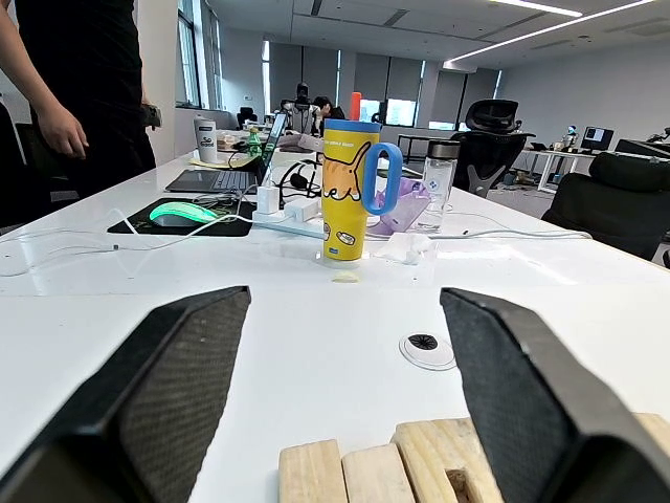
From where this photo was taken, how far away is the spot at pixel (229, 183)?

around 0.952 metres

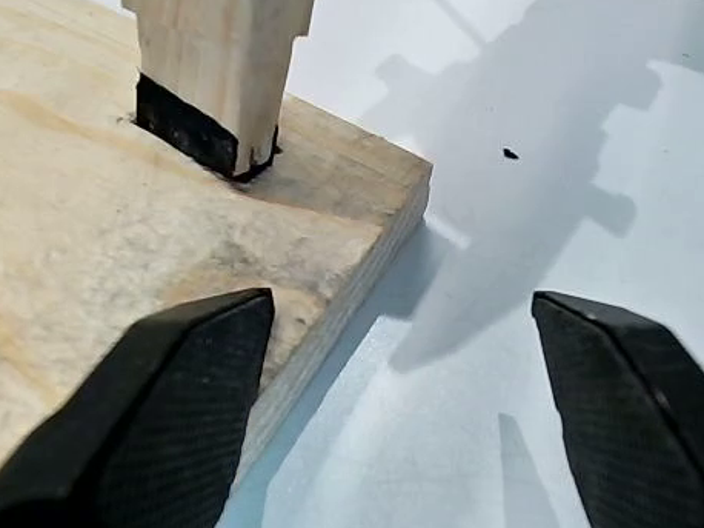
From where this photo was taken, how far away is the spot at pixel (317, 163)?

around 0.125 metres

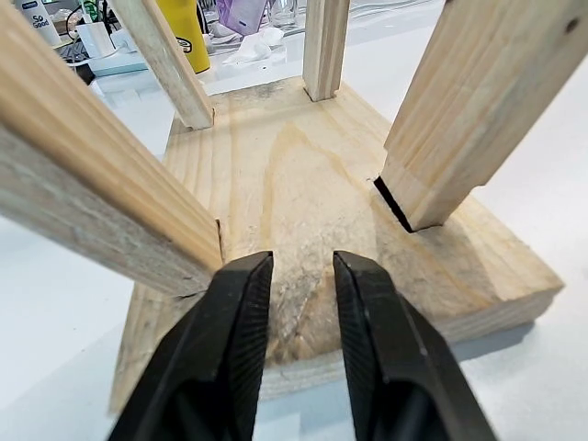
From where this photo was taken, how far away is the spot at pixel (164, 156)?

around 0.199 metres

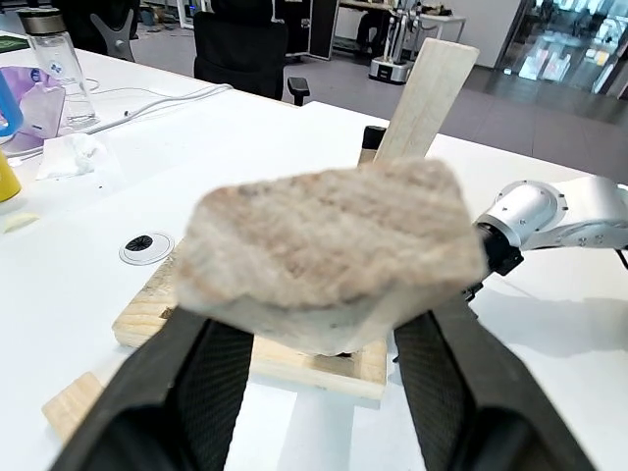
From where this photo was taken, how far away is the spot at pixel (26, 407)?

around 0.222 metres

